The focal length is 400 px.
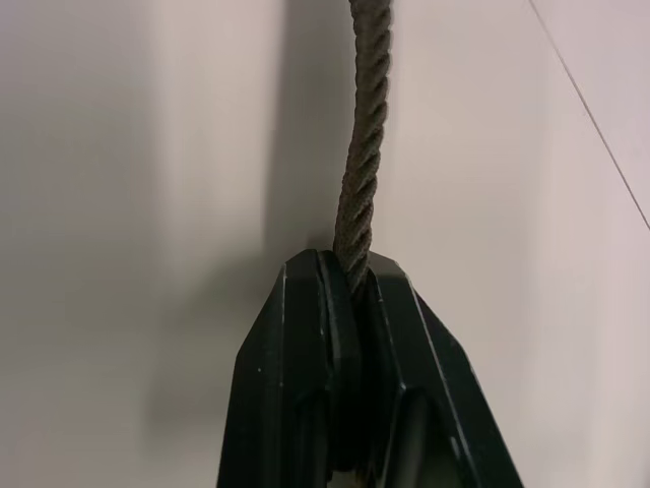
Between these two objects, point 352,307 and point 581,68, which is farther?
point 581,68

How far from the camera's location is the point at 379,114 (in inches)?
3.03

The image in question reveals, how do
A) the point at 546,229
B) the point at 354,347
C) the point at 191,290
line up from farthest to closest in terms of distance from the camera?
the point at 546,229 > the point at 191,290 > the point at 354,347

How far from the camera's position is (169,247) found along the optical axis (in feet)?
0.294

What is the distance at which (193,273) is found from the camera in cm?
9.0

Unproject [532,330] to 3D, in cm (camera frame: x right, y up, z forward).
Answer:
(6.5, -2.7, 12.4)

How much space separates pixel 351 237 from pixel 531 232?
79mm

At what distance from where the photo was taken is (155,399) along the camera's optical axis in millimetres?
85

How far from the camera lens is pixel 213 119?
0.094 meters

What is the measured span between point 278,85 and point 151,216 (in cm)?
4.3

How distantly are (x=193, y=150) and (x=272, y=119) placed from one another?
0.020m

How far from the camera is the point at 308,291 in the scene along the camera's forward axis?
0.069 meters

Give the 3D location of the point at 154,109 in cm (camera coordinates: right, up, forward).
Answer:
(-3.9, 3.0, 9.1)

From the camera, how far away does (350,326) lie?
6.5 cm

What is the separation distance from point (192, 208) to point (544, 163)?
112mm

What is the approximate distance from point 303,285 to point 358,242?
14 millimetres

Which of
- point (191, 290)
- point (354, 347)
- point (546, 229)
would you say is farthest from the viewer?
point (546, 229)

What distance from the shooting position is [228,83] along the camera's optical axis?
0.313 feet

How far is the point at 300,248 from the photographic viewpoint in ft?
0.317

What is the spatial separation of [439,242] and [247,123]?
0.061 m

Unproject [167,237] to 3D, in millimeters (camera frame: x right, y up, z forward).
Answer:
(-35, 1, 90)

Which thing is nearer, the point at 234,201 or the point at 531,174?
the point at 234,201

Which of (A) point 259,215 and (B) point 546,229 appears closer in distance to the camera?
(A) point 259,215
